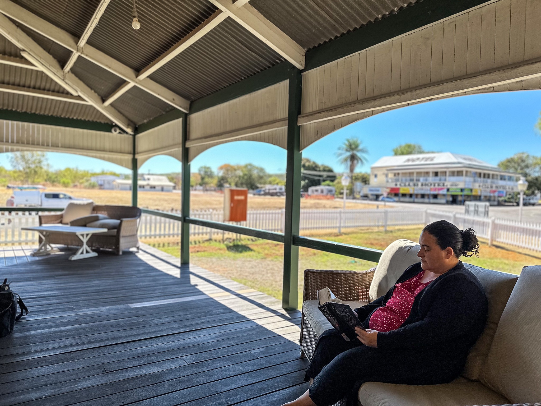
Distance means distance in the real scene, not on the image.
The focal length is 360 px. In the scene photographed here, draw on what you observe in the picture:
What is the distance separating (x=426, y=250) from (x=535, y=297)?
0.49 metres

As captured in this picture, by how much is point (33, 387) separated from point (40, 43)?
543cm

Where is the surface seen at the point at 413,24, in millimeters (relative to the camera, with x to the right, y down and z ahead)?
(1121, -1404, 2816)

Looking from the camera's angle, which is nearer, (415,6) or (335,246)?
(415,6)

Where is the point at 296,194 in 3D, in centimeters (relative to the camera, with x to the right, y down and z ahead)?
(31, -10, 424)

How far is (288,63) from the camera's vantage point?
4.13 metres

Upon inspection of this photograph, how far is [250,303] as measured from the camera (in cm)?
441

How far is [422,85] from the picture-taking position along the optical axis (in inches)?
109

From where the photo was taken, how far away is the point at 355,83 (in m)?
3.38

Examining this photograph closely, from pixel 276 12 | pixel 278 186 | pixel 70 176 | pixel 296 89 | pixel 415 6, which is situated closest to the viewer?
pixel 415 6

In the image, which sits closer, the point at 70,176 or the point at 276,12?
the point at 276,12

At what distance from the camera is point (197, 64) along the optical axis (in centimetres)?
496

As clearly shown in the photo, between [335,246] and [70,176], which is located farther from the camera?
[70,176]

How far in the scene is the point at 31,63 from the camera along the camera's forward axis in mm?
6035

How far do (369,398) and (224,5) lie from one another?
3244 mm

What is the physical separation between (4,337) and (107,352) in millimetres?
1031

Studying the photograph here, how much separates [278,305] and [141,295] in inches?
70.9

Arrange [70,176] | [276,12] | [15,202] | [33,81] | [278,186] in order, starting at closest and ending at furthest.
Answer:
[276,12]
[33,81]
[15,202]
[70,176]
[278,186]

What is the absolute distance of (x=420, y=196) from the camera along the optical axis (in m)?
25.1

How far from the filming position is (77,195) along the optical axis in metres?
19.9

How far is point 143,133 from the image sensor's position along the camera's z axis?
8.73 meters

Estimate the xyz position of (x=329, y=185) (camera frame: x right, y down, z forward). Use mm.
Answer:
(4944, -1462, 30250)

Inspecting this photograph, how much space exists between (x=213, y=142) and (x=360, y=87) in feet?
9.79
